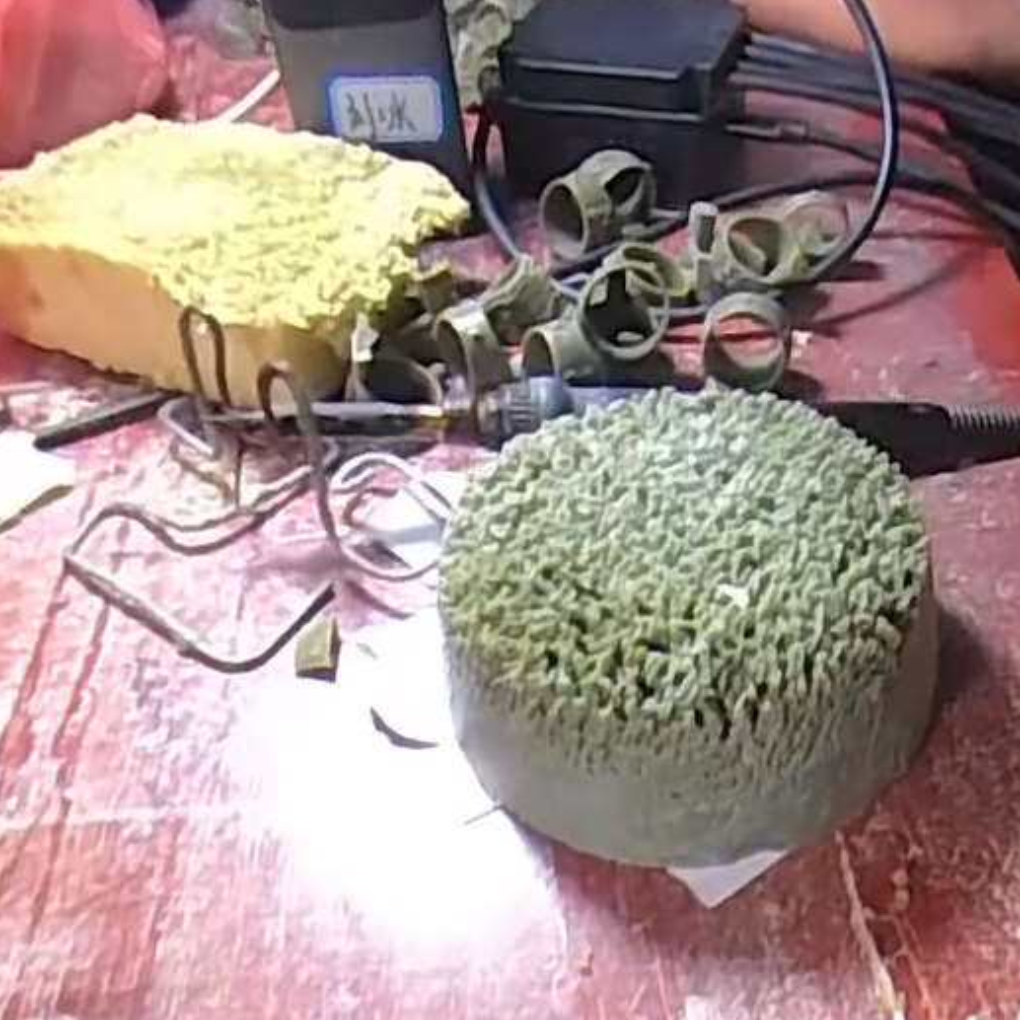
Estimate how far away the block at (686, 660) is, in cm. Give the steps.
Edge pixels: (439, 629), (939, 629)
Real span ≈ 10.9 cm
Span in pixels = 939 − 439 = 500 px
Focal length ≈ 1160 px
Distance from the camera = focal length × real span ÷ span in pixels = 1160 × 10.9 ÷ 500 = 25.3 cm
